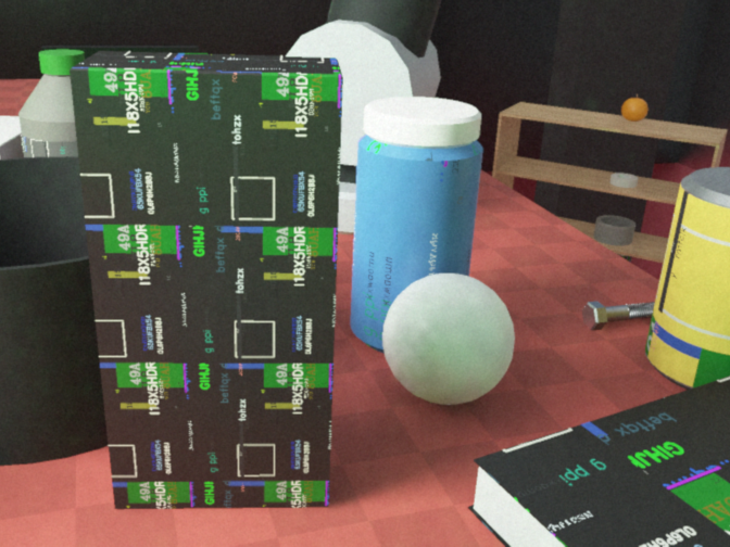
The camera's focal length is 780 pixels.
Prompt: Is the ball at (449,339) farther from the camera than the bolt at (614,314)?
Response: nope

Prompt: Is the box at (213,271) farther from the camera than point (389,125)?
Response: nope

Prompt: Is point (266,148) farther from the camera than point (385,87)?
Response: nope

